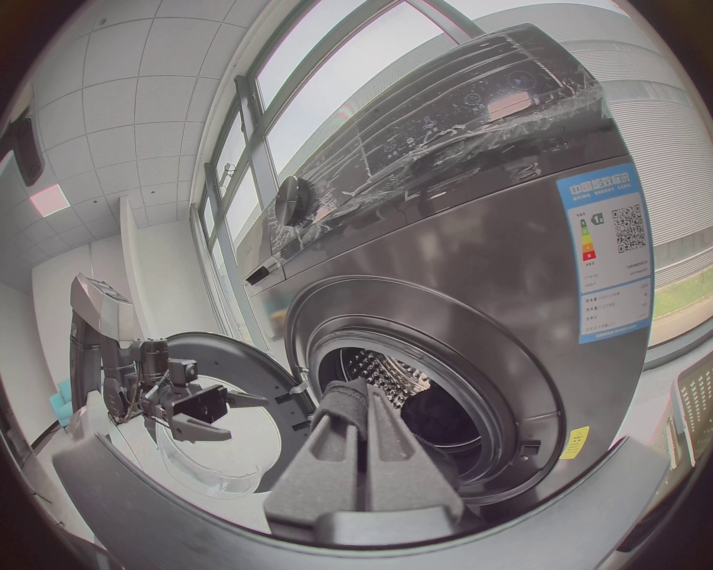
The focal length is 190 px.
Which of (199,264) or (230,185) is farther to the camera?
(199,264)

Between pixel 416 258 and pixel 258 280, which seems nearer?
pixel 416 258

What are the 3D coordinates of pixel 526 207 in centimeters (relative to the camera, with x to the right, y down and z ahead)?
(10.3, -4.7, 8.9)

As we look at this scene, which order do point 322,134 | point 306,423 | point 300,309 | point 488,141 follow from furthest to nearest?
point 322,134 → point 306,423 → point 300,309 → point 488,141

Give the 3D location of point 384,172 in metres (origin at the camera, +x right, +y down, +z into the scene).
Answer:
(0.021, -0.085, 0.132)

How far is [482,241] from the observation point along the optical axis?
4.45 inches

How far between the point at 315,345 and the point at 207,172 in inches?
126.50

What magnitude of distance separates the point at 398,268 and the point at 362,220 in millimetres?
52

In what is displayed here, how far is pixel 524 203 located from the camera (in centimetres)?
8.9

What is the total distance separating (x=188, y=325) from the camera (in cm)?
228.3

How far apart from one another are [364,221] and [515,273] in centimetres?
12.3

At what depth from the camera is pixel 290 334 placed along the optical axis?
335 millimetres

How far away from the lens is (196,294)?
8.052ft

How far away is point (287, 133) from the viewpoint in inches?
44.35

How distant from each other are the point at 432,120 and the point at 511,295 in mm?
132

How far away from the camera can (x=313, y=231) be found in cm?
20.0

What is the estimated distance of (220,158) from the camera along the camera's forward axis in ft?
6.236
